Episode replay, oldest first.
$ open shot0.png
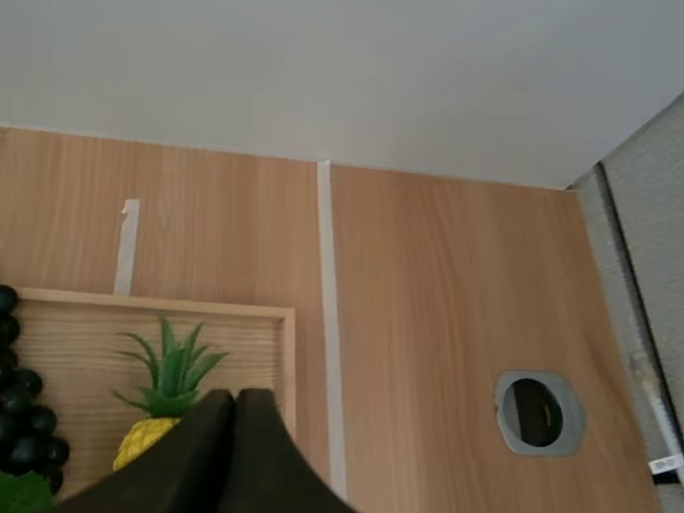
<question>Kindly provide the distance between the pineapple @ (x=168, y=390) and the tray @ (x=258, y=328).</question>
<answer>0.100 meters</answer>
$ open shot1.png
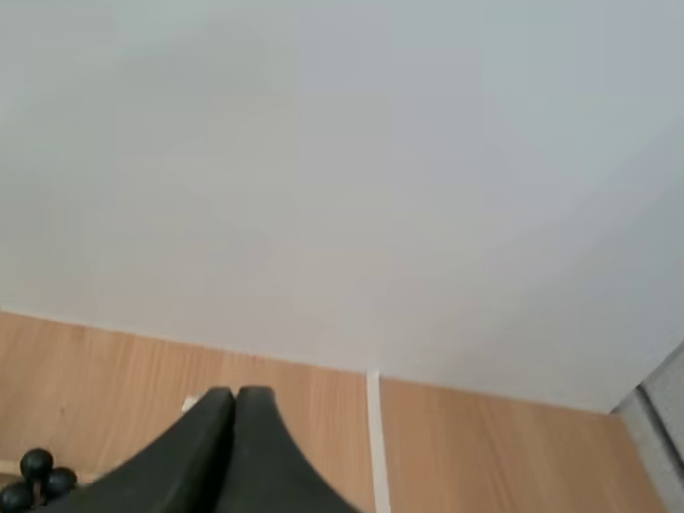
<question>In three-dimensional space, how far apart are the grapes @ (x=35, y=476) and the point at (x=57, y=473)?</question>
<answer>0.015 meters</answer>
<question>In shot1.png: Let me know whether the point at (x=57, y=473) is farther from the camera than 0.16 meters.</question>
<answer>Yes</answer>
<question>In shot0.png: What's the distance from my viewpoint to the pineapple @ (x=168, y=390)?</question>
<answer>0.338 meters</answer>
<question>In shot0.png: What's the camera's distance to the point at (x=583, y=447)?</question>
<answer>0.469 meters</answer>
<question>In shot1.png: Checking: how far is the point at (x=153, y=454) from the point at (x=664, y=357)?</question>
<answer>0.567 meters</answer>
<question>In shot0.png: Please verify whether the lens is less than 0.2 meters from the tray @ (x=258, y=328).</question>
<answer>No</answer>
